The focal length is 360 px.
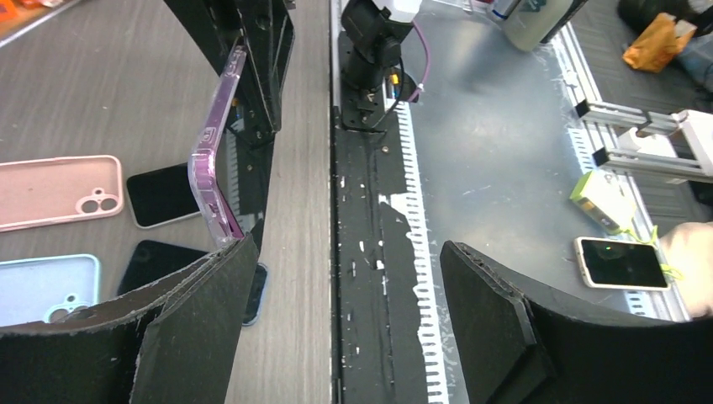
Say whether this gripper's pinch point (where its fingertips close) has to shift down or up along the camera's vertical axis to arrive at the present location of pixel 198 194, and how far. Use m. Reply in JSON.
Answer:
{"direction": "up", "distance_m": 0.022}

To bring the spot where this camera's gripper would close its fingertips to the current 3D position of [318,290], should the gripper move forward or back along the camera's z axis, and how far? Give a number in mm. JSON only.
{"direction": "forward", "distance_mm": 289}

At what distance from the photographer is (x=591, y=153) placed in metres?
0.685

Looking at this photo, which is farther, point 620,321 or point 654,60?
point 654,60

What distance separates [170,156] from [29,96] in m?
0.177

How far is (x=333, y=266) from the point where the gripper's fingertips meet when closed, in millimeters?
321

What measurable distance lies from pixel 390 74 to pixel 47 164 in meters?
0.489

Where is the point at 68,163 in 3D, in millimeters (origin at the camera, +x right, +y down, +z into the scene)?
(-329, -45, 411)

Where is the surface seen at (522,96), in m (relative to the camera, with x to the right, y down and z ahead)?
(0.321, -0.205, 0.698)

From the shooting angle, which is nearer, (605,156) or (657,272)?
(657,272)

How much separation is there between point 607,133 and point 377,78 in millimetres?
506

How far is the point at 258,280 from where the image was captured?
16.29 inches

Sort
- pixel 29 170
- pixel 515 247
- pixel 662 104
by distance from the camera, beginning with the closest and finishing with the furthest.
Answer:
1. pixel 29 170
2. pixel 515 247
3. pixel 662 104

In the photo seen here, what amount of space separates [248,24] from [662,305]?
0.721 m

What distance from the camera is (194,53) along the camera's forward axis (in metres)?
0.526

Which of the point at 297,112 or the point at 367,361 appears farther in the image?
the point at 297,112

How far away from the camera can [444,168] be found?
0.569m

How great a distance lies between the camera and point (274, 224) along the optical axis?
457 mm

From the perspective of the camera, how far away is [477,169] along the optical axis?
587 mm

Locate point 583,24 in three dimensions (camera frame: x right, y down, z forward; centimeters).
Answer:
(158.6, -124.5, 251.7)

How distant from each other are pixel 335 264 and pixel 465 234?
0.654 feet

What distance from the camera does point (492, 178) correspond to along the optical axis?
0.588 meters

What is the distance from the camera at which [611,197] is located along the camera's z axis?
607 mm

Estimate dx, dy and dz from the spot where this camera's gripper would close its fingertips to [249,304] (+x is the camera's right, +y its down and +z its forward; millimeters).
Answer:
(-116, 94, 254)

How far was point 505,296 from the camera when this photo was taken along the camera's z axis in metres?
0.089

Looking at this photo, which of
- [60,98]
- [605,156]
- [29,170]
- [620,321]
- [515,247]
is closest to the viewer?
[620,321]

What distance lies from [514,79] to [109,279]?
0.738 m
